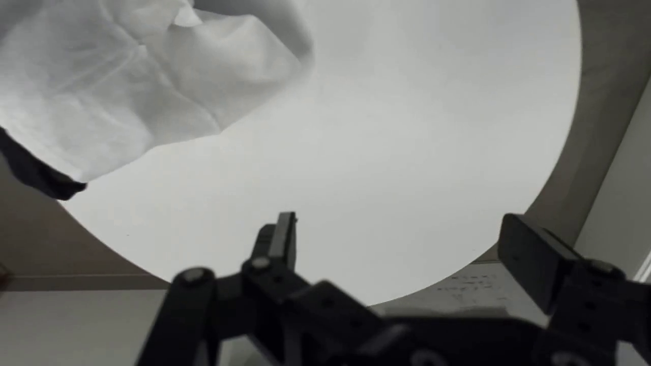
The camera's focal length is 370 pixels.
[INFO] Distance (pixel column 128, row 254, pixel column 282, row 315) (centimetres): 83.7
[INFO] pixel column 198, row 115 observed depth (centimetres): 36.8
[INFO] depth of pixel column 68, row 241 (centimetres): 193.2
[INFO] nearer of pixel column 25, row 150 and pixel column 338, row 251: pixel column 25, row 150
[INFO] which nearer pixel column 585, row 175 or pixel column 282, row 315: pixel column 282, row 315
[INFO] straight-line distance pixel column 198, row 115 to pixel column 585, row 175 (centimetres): 158.3
